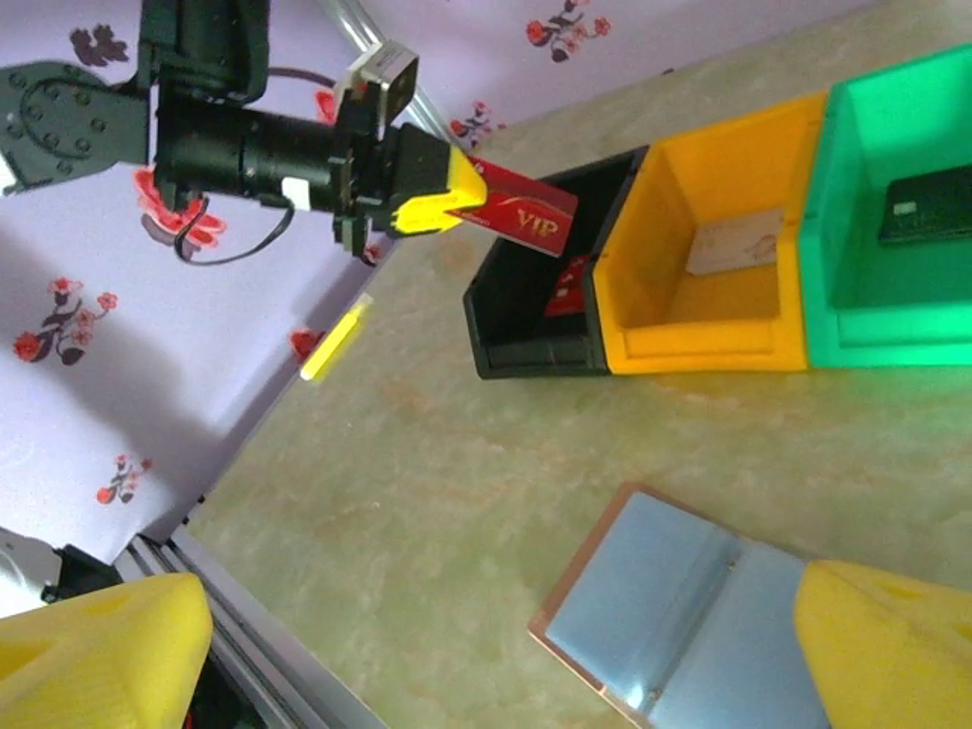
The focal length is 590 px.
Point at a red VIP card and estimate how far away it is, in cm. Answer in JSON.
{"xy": [527, 211], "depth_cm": 40.9}
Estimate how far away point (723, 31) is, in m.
0.621
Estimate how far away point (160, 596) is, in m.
0.083
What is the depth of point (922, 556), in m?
0.250
